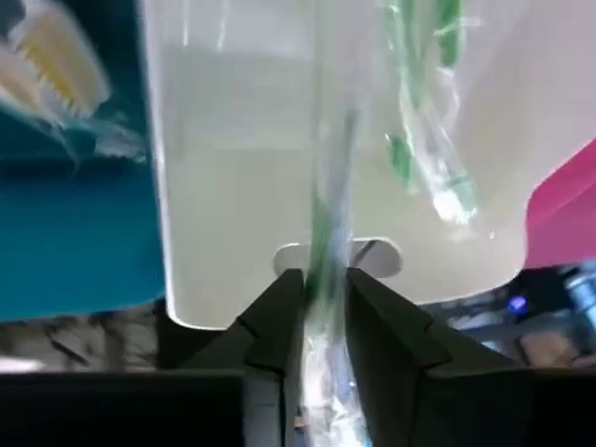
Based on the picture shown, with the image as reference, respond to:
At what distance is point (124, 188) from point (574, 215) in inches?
9.69

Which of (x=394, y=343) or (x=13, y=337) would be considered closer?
(x=394, y=343)

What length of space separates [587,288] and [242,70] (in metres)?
3.737

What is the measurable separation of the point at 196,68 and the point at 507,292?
11.027ft

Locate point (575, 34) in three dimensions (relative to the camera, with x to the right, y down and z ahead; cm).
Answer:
(8.8, -6.0, 12.8)

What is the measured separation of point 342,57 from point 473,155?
0.223ft

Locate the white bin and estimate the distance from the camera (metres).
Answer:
[268, 162], 0.181 metres

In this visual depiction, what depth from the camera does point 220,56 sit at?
136mm

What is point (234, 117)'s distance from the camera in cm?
16.2

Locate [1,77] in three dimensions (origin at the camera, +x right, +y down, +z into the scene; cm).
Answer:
(-8.3, -4.1, 11.2)

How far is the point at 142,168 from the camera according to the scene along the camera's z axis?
169 mm

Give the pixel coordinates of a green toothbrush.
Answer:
(320, 268)

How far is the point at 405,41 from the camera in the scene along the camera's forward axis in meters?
0.134

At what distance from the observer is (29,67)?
11.1 cm

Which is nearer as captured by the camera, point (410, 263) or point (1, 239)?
point (1, 239)

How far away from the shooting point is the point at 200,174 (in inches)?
6.09

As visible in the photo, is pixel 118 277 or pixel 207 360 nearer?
pixel 207 360

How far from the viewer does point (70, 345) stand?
2.650 meters

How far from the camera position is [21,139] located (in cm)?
15.0
